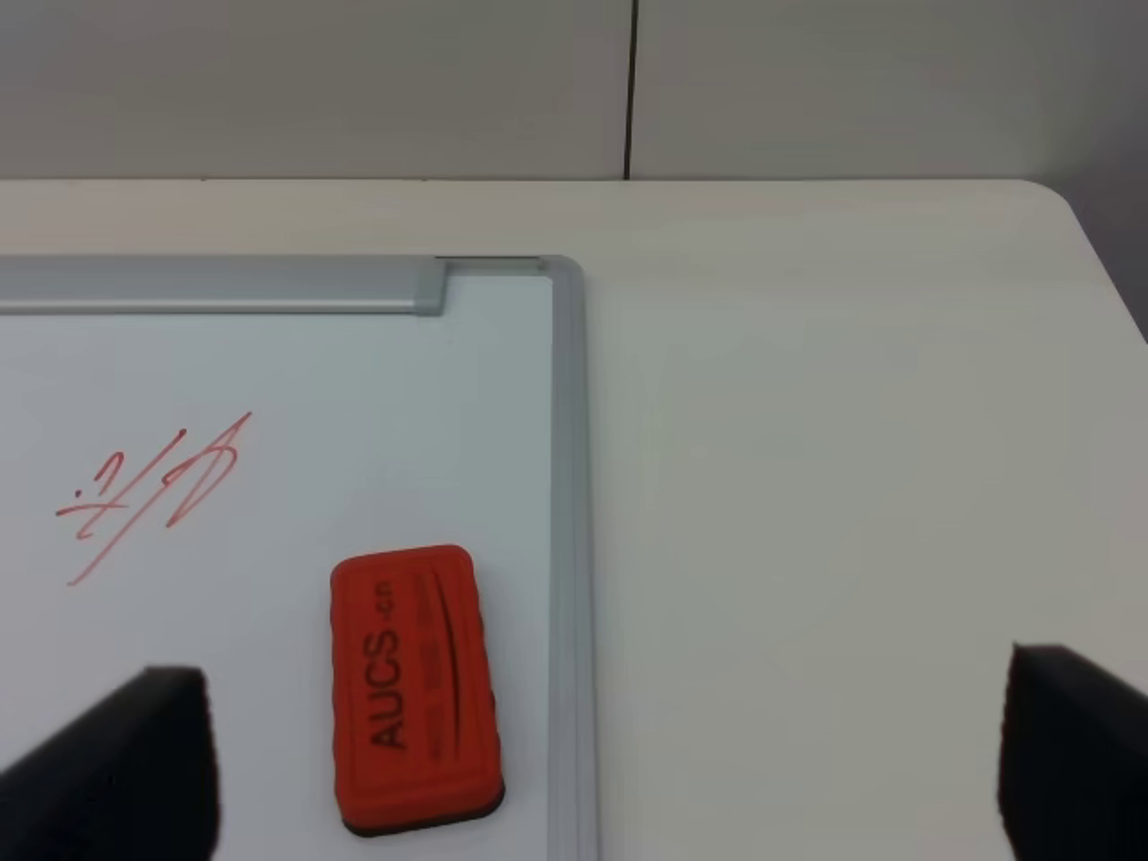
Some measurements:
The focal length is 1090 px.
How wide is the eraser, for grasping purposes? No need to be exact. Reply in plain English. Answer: Somewhere near 5 centimeters.
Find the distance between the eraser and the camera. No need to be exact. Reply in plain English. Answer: 38 centimeters.
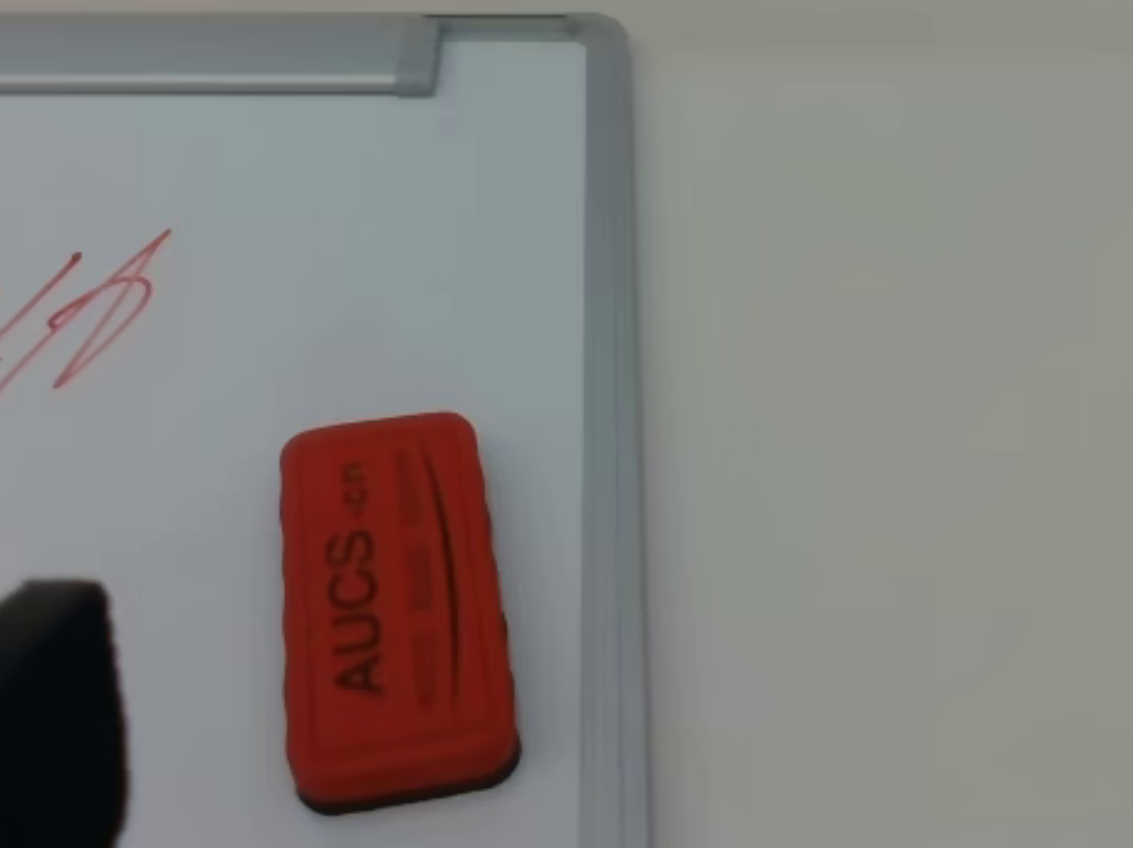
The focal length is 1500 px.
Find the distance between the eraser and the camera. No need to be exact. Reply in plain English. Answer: 38 centimeters.
